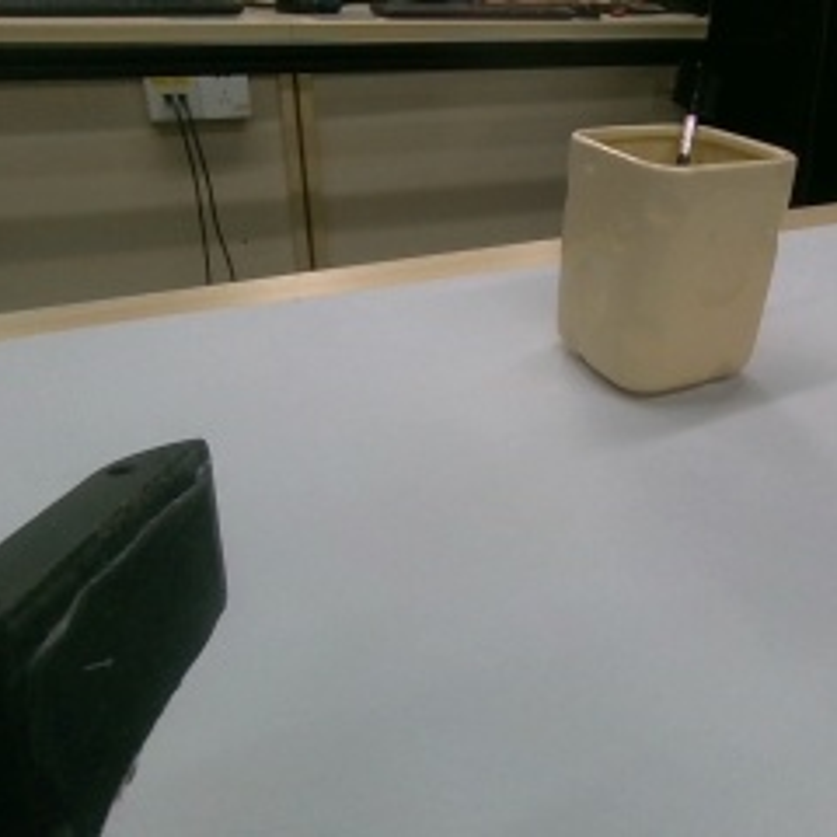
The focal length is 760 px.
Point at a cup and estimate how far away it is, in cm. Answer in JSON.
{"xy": [671, 224], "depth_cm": 31.0}
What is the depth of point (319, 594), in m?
0.244
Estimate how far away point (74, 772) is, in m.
0.064
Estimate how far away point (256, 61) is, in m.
1.004
